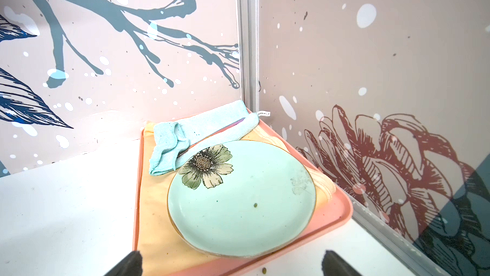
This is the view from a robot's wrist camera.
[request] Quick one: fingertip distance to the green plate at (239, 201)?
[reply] 153 millimetres.
